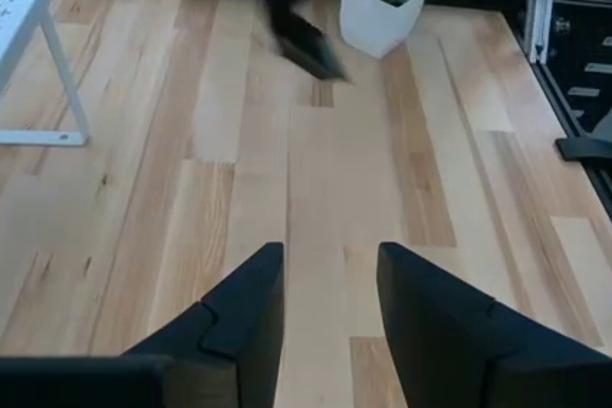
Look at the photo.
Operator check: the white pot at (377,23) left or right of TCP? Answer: right
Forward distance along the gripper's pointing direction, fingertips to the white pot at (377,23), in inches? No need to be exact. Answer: ~16 inches
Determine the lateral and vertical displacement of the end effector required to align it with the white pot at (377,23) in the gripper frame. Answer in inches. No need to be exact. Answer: 3 inches right and 2 inches up
